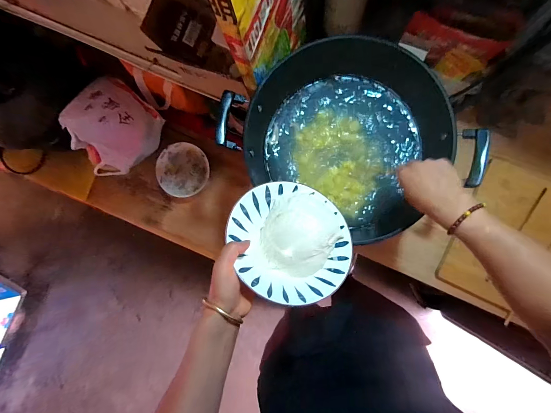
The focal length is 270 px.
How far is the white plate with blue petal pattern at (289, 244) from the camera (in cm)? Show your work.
Opposite edges: (225, 242), (352, 242)
True span ~ 19.9 cm
Span in pixels = 352 - 225 = 127 px
Distance = focal length * true span / span in pixels = 270 * 19.9 / 127 = 42.3 cm
